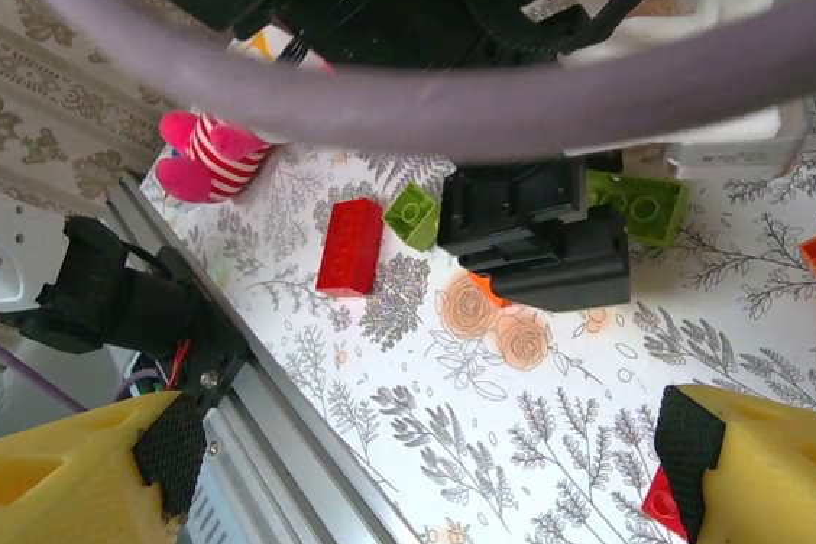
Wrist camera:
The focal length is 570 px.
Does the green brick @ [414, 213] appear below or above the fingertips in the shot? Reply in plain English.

In the shot, the green brick @ [414, 213] is above the fingertips.

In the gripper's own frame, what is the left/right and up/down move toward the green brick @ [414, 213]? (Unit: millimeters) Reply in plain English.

Move 5 mm left and 89 mm down.

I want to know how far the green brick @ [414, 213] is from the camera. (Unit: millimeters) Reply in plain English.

Depth: 361 mm.

